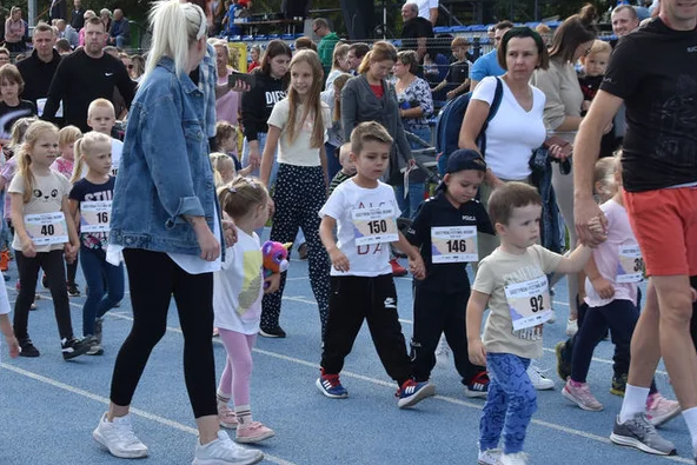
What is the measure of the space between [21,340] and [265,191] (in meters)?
2.50

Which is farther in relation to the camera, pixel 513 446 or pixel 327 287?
pixel 327 287

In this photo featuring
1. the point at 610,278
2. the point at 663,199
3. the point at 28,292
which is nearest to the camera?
the point at 663,199

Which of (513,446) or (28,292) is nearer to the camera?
(513,446)

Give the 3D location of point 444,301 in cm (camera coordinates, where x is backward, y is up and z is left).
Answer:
(-735, -39, -54)

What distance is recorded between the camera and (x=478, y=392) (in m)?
7.50

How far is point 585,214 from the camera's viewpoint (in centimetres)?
558

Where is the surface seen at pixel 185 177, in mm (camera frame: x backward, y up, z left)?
(-5535, 237, 701)

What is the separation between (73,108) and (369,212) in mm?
4270

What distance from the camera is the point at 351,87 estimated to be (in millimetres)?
9989

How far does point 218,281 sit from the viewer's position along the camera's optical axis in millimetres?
6590

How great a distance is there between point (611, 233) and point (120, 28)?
1958 centimetres

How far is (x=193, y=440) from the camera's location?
6501 millimetres

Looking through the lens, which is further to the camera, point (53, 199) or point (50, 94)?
point (50, 94)

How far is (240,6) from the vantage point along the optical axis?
2656 cm

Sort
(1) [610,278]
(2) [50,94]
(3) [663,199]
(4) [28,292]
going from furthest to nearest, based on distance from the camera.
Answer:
(2) [50,94] > (4) [28,292] > (1) [610,278] > (3) [663,199]

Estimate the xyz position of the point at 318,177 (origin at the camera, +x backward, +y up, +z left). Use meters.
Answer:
(-9.33, 0.40, 0.22)

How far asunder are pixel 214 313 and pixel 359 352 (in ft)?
7.45

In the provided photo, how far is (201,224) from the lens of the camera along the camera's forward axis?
18.1 ft

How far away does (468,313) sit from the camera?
5853mm

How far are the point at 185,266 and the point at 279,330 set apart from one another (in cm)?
378

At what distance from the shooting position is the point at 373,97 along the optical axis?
32.8 ft

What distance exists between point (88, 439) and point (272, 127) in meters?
3.51
